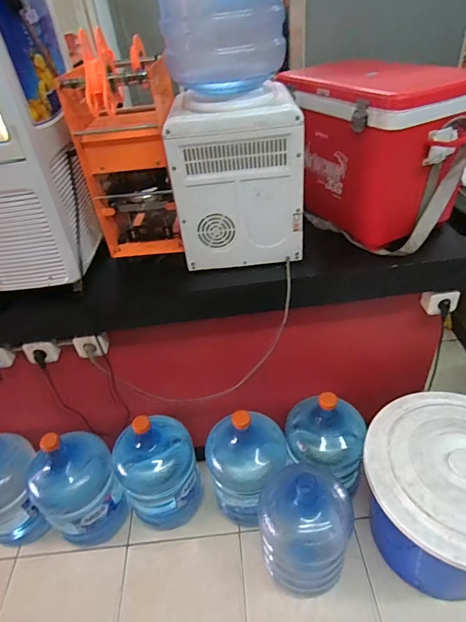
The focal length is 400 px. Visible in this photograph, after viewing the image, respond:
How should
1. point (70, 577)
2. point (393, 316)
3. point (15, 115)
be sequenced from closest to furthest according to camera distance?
point (15, 115)
point (393, 316)
point (70, 577)

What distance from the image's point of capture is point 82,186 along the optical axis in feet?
3.499

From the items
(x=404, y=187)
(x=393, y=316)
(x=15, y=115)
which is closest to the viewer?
(x=15, y=115)

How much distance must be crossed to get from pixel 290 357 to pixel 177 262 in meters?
0.510

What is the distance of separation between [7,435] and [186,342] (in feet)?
2.206

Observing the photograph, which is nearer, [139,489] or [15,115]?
[15,115]

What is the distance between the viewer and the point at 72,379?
127.2 centimetres

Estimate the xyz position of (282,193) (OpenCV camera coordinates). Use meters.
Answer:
(0.123, -0.291, 0.984)

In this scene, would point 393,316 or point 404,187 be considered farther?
point 393,316

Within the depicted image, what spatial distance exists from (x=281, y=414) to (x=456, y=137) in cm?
96.0

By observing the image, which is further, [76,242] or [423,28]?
[423,28]

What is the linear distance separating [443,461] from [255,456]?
1.781 ft

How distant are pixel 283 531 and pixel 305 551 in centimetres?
9.9

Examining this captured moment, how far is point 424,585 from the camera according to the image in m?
1.254

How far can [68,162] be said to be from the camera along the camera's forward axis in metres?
1.014

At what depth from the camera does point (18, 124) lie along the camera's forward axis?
32.01 inches

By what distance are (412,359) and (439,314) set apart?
0.592 ft

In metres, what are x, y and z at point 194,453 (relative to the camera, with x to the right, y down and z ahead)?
(-0.134, 0.503, 1.404)

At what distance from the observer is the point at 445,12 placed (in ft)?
4.685

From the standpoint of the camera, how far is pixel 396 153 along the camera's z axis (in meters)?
0.952

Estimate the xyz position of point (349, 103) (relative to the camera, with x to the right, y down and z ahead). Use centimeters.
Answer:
(28.4, -50.7, 97.4)

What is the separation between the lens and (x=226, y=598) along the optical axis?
4.285 ft

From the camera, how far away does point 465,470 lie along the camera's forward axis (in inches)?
43.20
